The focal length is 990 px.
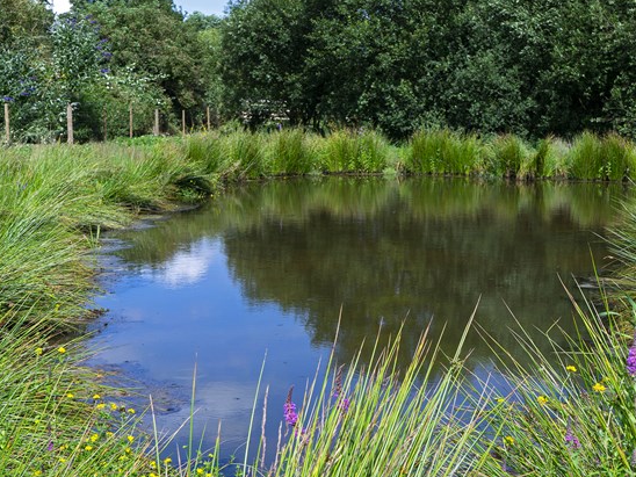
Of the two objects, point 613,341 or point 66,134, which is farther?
point 66,134

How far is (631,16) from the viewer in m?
20.5

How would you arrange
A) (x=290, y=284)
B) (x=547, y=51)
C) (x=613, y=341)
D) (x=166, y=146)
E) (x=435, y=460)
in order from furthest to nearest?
1. (x=547, y=51)
2. (x=166, y=146)
3. (x=290, y=284)
4. (x=613, y=341)
5. (x=435, y=460)

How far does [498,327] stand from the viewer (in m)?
6.36

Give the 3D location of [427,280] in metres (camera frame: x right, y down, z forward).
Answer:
(0.91, 0.35, 8.18)

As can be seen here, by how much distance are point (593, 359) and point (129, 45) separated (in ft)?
110

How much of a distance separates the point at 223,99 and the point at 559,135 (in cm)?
1124

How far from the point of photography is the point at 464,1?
26384mm

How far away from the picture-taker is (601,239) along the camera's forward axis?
978 centimetres

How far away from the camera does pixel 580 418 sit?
2389 mm

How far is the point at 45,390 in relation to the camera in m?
4.03

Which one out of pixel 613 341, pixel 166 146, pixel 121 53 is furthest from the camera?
pixel 121 53

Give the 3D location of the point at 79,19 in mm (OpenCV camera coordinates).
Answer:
(-6067, -5629, 26693)

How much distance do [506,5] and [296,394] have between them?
2130 cm

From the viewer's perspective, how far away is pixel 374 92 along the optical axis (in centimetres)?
2651

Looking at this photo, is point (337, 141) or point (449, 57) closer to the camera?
point (337, 141)

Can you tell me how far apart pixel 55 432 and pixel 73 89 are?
63.4 feet

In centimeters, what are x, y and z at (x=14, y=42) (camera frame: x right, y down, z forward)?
(-635, -413, 2207)

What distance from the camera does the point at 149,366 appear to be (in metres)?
5.50

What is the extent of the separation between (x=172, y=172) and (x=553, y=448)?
12259 millimetres

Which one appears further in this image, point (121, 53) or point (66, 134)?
point (121, 53)

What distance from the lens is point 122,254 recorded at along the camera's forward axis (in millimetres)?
9616

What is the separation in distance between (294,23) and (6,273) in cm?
2342
